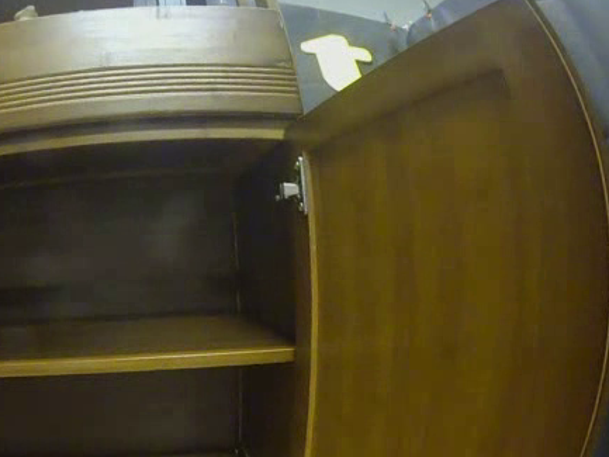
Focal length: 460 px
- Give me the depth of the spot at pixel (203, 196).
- The depth is 703 millimeters.
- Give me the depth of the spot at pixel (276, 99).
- The depth is 393 millimeters.
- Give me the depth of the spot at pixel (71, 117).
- The depth is 331 millimeters.
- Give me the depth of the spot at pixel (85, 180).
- The depth is 633 millimeters.
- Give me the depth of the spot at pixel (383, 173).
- The depth is 277 millimeters.
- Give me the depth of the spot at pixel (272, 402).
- The depth is 469 millimeters.
